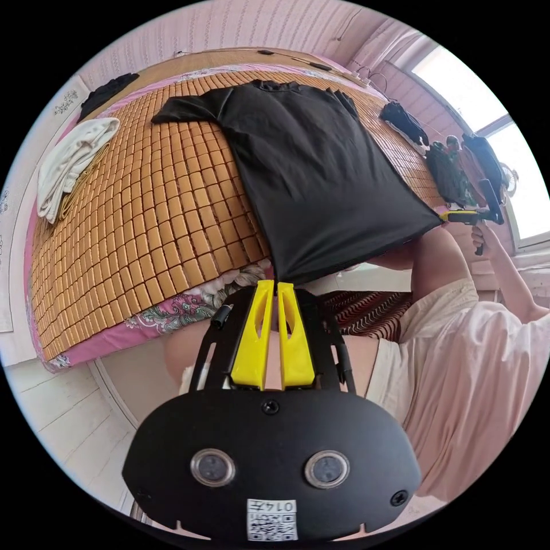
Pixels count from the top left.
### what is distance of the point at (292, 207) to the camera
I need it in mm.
298

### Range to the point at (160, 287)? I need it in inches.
9.3

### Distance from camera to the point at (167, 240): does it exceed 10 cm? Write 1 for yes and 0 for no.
1

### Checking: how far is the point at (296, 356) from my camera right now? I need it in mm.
69

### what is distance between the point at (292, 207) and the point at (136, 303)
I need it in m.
0.346

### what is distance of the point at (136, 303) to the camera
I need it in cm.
22.1

